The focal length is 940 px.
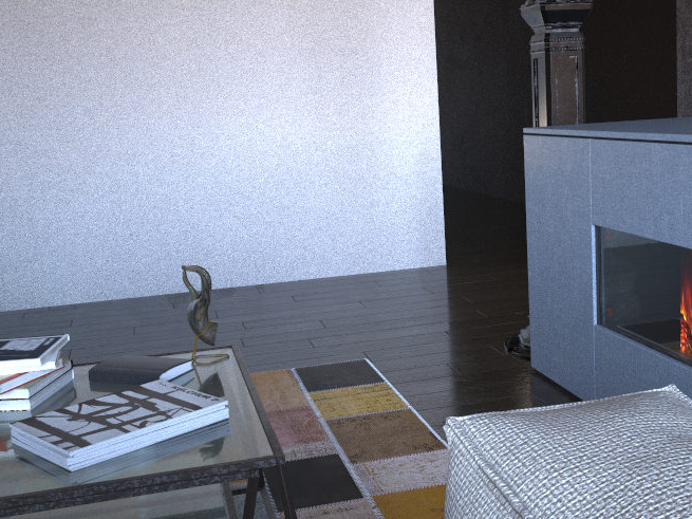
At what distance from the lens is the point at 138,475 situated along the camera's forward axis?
1483 mm

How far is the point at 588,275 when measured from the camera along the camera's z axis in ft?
8.92

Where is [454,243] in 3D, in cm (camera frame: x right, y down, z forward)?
(71, -10, 610)

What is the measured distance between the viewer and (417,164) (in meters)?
5.23

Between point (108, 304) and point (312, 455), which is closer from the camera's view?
point (312, 455)

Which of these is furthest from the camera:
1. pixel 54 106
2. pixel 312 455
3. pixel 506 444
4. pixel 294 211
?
pixel 294 211

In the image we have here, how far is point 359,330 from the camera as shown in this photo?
398cm

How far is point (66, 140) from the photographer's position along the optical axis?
483cm

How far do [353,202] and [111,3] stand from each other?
5.26 ft

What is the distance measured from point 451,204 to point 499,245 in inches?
94.6

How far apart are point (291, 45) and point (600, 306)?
281 centimetres

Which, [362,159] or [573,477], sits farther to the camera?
[362,159]

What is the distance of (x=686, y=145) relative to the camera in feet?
7.06

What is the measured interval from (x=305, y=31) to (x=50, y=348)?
133 inches

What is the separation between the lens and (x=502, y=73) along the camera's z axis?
26.9 ft

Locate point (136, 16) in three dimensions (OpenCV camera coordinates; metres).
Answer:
(-1.05, -1.23, 4.81)

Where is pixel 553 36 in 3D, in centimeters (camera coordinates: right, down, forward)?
(73, -78, 325)

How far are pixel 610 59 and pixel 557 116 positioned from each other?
3.25 meters

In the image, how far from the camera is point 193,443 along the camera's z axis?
160 cm

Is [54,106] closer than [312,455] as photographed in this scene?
No

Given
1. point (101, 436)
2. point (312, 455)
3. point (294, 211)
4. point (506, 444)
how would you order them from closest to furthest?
point (506, 444)
point (101, 436)
point (312, 455)
point (294, 211)

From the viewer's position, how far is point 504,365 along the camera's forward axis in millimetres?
3322

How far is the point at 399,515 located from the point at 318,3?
3436 millimetres
